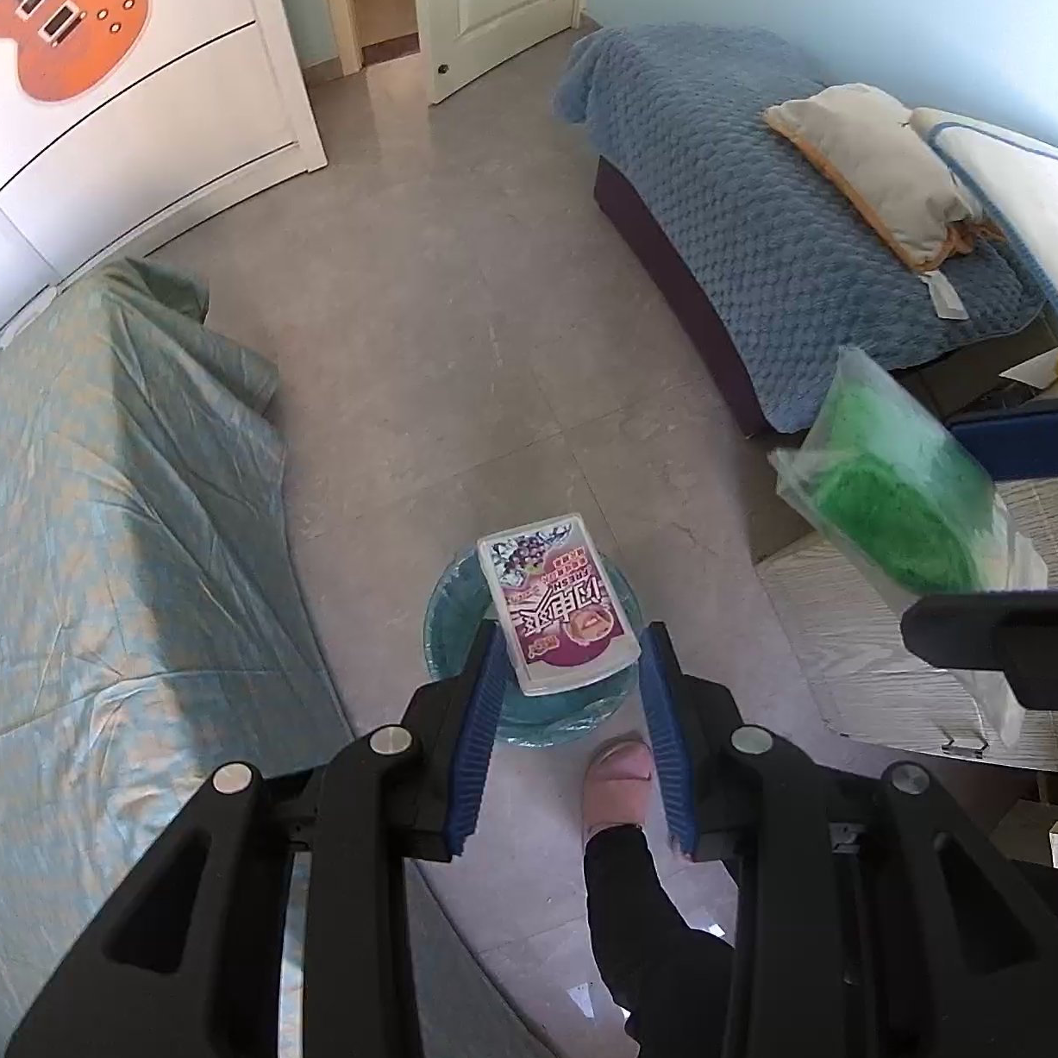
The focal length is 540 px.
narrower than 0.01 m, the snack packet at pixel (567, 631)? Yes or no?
No
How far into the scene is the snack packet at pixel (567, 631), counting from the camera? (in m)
The depth is 0.122 m.
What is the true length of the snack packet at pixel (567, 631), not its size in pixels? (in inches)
About 1.6 in, I think.
